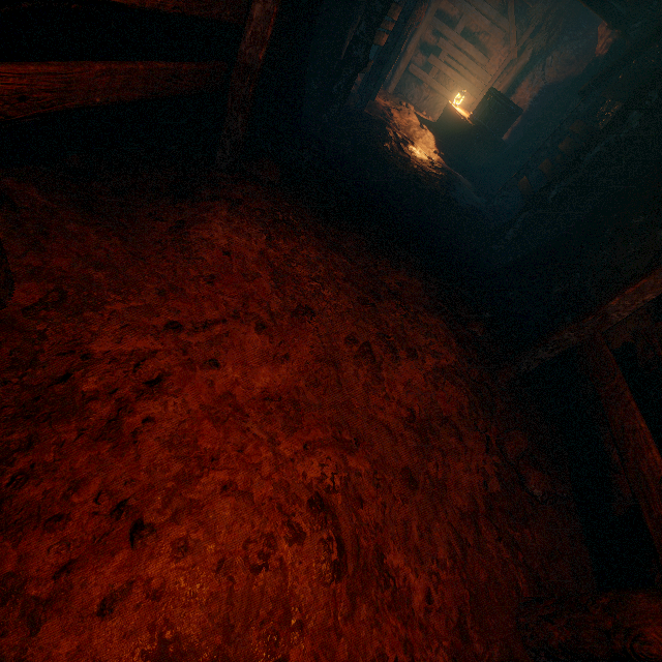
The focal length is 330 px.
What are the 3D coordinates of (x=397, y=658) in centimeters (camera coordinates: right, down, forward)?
(35, 171, 173)

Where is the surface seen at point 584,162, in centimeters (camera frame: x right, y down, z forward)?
(415, -275, 541)

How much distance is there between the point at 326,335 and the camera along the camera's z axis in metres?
3.08

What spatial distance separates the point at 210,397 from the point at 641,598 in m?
2.72

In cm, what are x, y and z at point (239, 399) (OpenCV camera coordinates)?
(-65, 49, 233)

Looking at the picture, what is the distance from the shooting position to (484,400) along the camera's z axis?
3.54 meters

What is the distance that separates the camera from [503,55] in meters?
11.3

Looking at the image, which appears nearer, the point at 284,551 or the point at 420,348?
the point at 284,551

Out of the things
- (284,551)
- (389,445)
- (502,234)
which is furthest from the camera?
(502,234)

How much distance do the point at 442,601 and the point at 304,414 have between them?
151 centimetres

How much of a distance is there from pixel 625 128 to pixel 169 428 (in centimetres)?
720

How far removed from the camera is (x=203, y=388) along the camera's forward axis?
2.21m

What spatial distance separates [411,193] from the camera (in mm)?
6523

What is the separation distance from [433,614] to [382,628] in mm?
523

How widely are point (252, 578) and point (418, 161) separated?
869cm

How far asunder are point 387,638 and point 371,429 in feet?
4.18

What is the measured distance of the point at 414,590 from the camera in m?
2.12

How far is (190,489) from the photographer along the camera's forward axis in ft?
5.64

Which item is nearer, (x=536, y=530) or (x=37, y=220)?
(x=37, y=220)

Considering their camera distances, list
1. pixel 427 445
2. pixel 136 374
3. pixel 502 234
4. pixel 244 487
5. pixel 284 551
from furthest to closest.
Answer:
pixel 502 234 → pixel 427 445 → pixel 136 374 → pixel 244 487 → pixel 284 551

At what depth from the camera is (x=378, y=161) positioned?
21.5 ft

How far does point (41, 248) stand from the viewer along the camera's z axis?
2156mm
